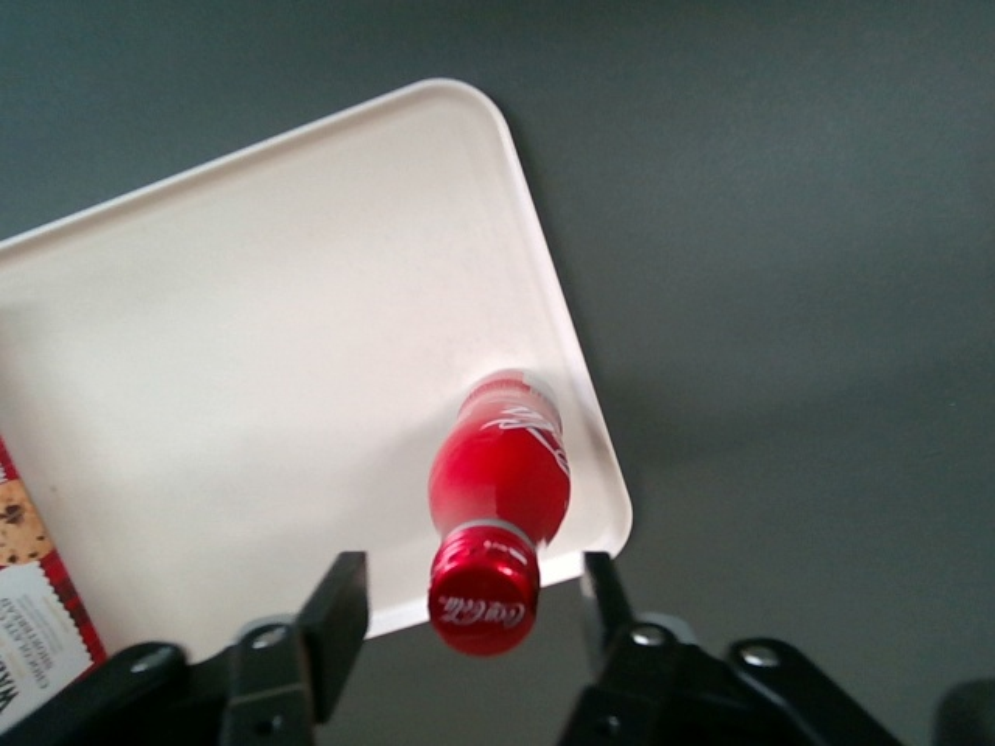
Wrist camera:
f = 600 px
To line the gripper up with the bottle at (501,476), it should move 9 millimeters right and 17 millimeters up.
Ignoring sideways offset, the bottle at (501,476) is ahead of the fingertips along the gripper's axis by 35 millimeters.
